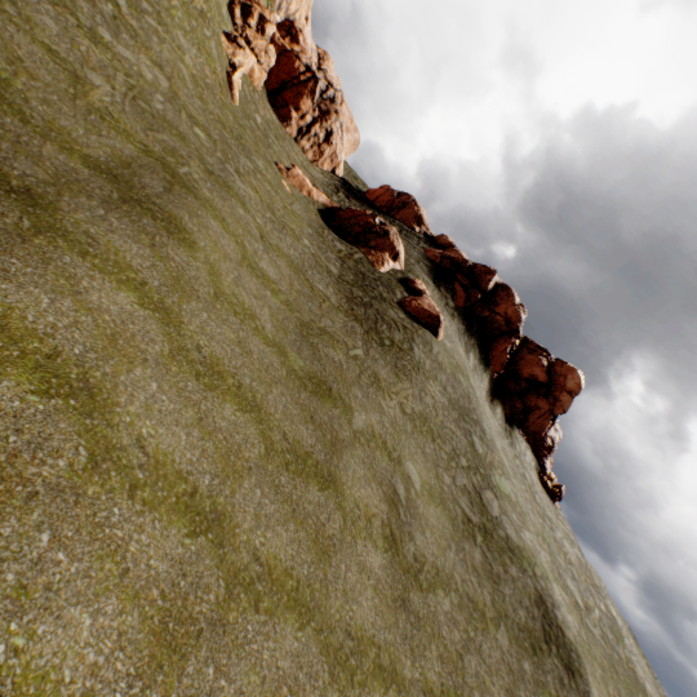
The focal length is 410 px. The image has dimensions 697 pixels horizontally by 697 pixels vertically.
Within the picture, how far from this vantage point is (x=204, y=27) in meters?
22.5

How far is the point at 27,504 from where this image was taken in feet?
15.4

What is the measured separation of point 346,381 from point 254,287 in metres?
4.56

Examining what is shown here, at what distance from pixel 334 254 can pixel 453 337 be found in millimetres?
10021

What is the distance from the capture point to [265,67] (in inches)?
1176

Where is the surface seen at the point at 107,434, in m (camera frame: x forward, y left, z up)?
(5.94, 3.42, -1.22)

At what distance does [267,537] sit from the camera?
8.11 meters

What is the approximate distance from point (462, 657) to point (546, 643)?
5.88m

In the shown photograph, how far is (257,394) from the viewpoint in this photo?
33.5 ft

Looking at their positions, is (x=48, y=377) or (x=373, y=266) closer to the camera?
(x=48, y=377)

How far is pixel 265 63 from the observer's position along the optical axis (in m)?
29.5

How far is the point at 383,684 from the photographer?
352 inches

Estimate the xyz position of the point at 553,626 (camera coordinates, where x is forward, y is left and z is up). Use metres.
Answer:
(16.16, -8.13, -11.04)

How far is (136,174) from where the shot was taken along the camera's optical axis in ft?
36.9

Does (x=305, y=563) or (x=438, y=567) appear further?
(x=438, y=567)

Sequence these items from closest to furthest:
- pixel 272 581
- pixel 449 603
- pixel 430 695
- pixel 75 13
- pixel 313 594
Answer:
pixel 272 581
pixel 313 594
pixel 430 695
pixel 449 603
pixel 75 13

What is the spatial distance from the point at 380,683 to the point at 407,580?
3.13 m

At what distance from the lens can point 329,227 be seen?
2600 centimetres

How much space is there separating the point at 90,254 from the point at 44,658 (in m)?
6.18

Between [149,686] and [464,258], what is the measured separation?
3235 centimetres

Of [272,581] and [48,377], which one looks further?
[272,581]

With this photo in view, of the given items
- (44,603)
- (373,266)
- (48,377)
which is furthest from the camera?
(373,266)

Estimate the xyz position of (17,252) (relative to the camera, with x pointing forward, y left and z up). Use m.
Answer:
(6.45, 5.07, 1.47)
